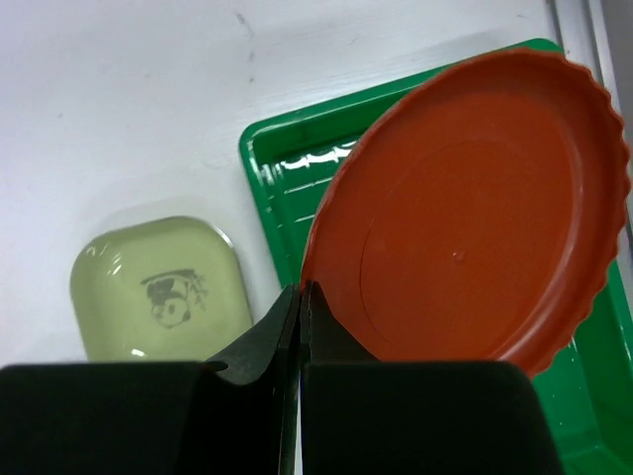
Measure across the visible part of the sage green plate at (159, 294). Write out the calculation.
Physical size ≈ 15.5 cm
Edge pixels: (77, 314), (240, 275)
Size in the image = √((240 − 77)² + (314 − 275)²) = 168 px
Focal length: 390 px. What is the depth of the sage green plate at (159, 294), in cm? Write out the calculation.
Distance = focal length × physical size ÷ size in the image = 390 × 15.5 ÷ 168 = 36.0 cm
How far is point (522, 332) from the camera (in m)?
0.198
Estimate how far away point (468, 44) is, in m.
0.341
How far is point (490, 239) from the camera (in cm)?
17.3
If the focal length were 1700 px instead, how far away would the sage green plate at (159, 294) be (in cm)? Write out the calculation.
Distance = focal length × physical size ÷ size in the image = 1700 × 15.5 ÷ 168 = 156.8 cm
